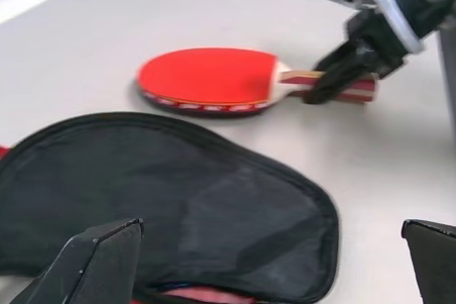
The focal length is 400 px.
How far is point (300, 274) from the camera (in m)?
0.26
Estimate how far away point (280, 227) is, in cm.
28.5
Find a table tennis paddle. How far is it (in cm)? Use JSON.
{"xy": [209, 81], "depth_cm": 42.7}
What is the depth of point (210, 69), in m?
0.44
